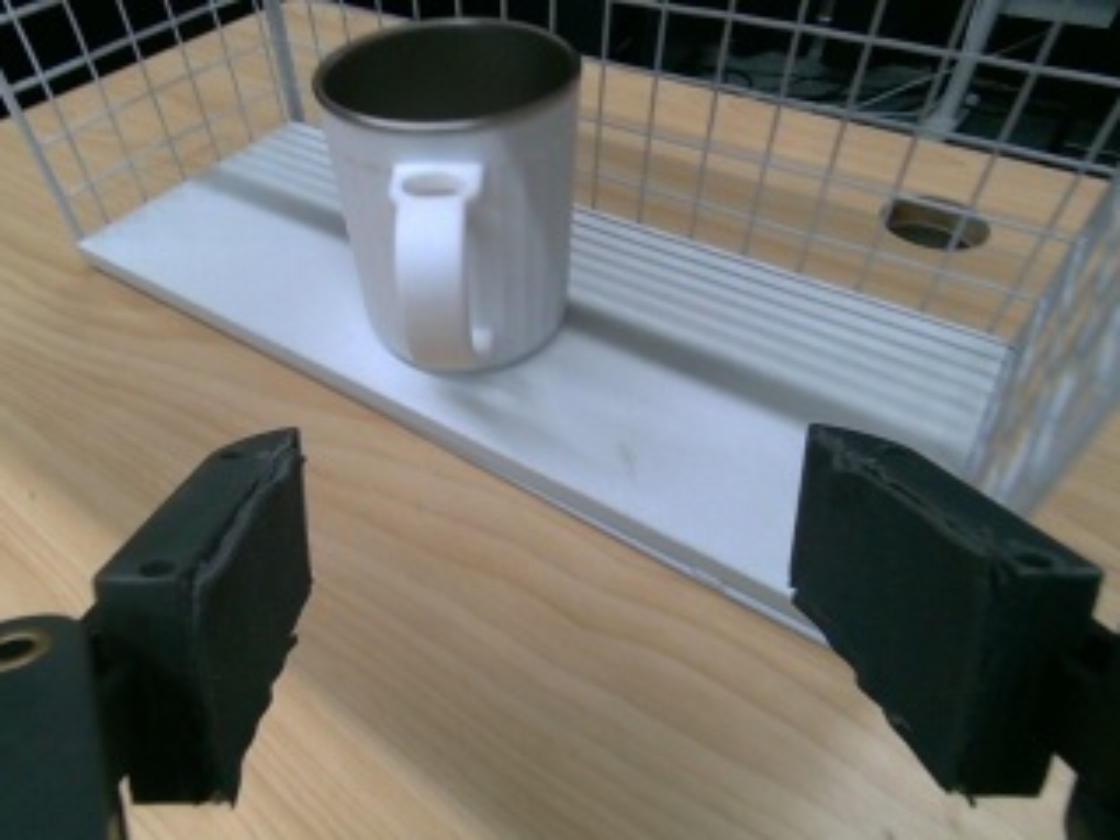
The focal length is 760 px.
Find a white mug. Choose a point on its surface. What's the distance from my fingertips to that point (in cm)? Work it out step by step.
Where the fingertips would meet: at (544, 478), depth: about 11.2 cm
White mug: at (446, 96), depth: about 28.9 cm
Forward = object depth - fingertip depth = 28.9 - 11.2 = 17.7 cm
Right of the fingertips: about -2.3 cm
Down from the fingertips: about -13.2 cm
Straight-line distance = sqrt(forward^2 + right^2 + down^2) = sqrt(17.7^2 + (-2.3)^2 + (-13.2)^2) = 22.2 cm
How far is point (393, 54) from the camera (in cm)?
27.4
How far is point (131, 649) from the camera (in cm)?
6.6
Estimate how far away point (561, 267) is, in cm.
27.8
